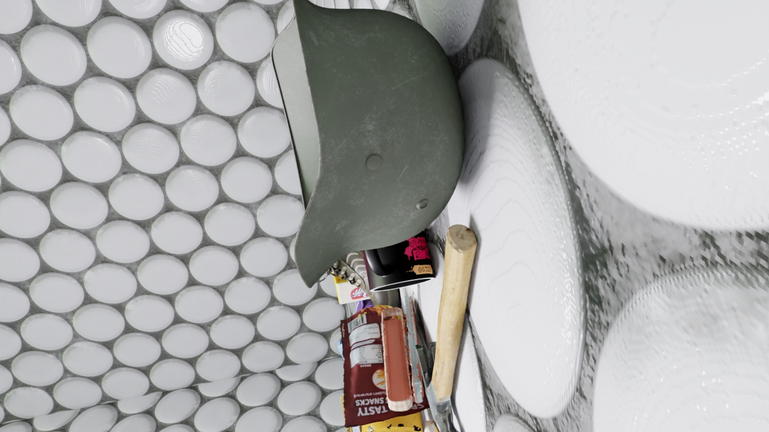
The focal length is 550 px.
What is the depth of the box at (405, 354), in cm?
80.2
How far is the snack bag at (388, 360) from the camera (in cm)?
84.5
